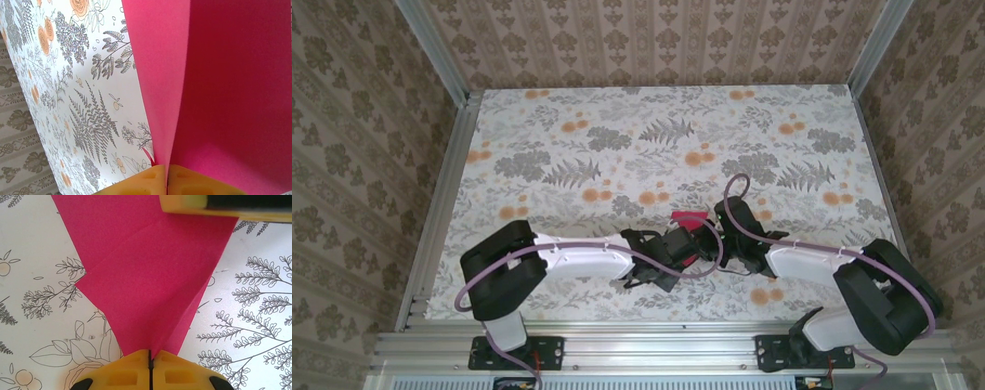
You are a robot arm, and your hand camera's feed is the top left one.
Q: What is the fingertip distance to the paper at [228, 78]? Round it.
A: 2 in
